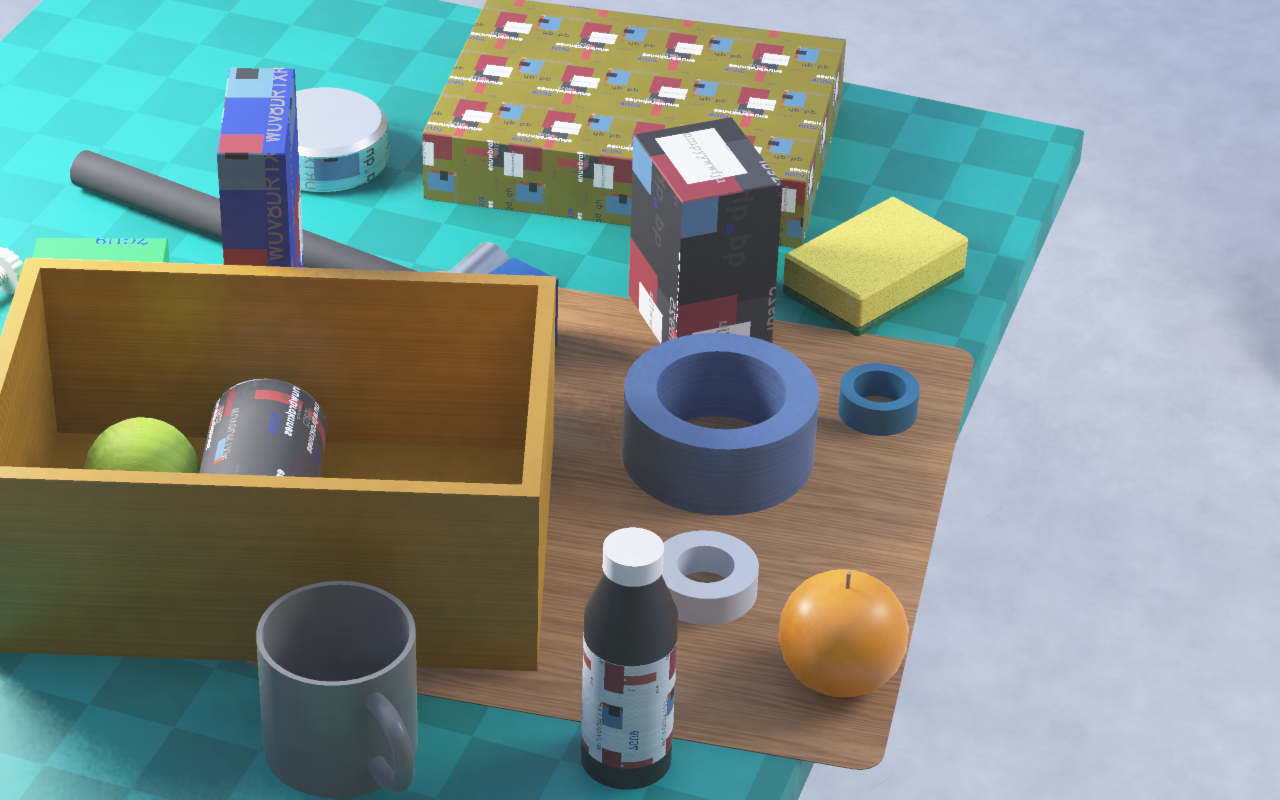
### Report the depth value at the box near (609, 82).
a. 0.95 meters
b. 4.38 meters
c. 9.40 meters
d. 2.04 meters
d. 2.04 meters

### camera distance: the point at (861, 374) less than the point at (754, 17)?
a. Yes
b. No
a. Yes

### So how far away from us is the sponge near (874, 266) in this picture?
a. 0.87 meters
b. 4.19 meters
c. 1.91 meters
c. 1.91 meters

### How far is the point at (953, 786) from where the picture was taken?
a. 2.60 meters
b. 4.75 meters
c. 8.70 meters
a. 2.60 meters

